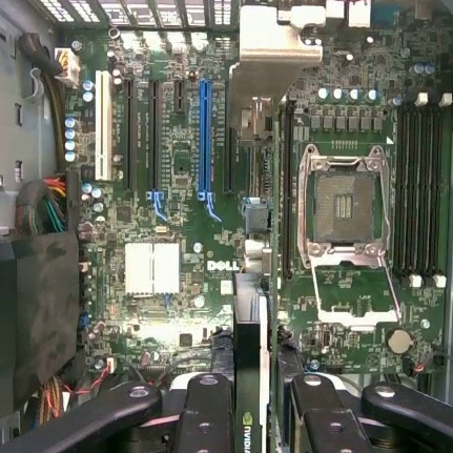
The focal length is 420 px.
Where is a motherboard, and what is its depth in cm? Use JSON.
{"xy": [178, 200], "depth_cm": 34.3}
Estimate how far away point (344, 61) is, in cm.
33.7
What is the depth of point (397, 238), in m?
0.346
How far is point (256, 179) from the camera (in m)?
0.342
